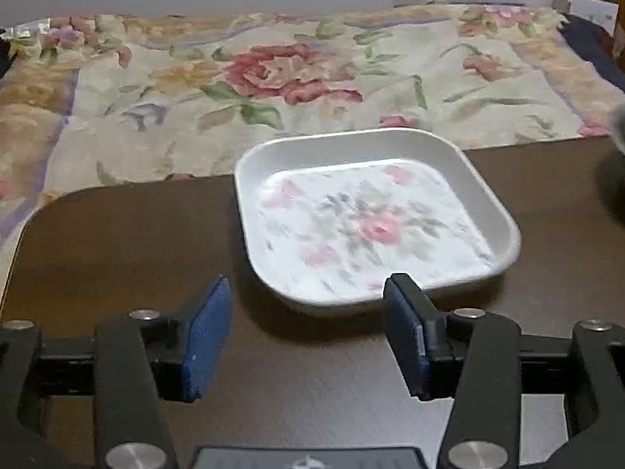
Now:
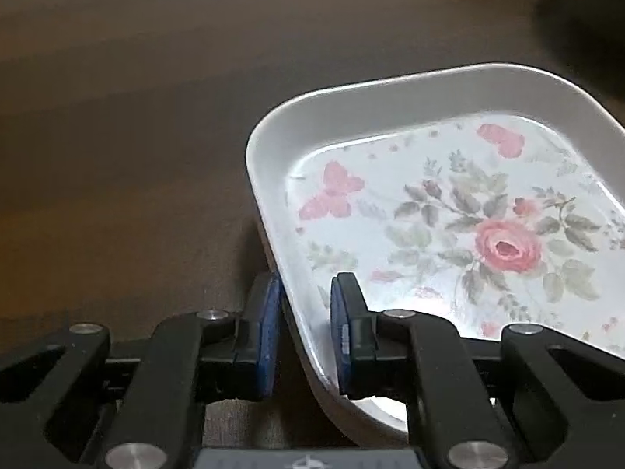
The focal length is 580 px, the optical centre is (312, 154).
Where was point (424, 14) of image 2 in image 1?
hidden
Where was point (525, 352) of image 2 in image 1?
on the gripper
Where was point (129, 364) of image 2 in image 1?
on the gripper
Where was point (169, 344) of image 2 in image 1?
on the gripper
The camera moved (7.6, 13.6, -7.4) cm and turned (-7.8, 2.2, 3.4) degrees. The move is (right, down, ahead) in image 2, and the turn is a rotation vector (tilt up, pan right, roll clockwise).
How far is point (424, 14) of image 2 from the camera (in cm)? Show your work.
Match in image 1: hidden, so can't triangulate
Depth ≈ 35.3 cm
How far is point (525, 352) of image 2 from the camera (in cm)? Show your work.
Match in image 1: it moves with the camera, so can't triangulate
Depth ≈ 8.6 cm
